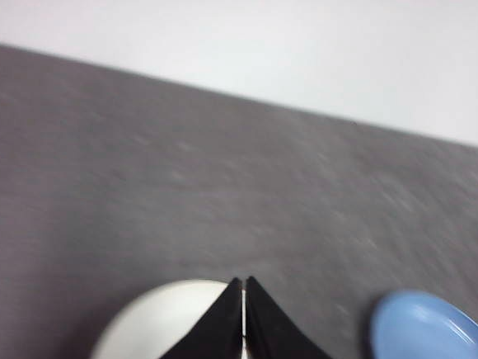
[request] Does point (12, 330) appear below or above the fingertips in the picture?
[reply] Point (12, 330) appears below the fingertips in the picture.
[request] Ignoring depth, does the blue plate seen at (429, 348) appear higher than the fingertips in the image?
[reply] No.
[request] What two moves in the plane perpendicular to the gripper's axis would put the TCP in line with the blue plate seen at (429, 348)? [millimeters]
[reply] It's 225 millimeters to the right and 261 millimeters down.
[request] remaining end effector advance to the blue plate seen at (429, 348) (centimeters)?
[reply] Around 26.1 centimeters to go.
